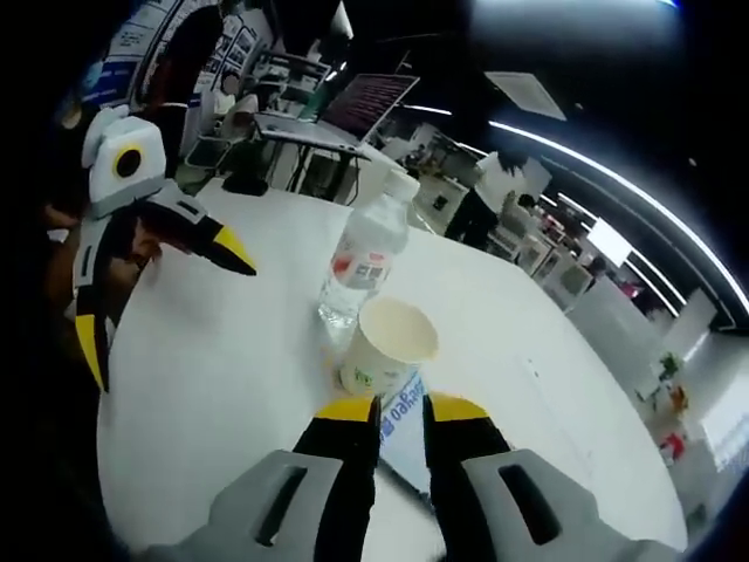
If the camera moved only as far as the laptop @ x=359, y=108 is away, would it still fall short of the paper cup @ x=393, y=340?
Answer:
no
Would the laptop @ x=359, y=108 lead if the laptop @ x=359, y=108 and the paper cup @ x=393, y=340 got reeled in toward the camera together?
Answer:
no
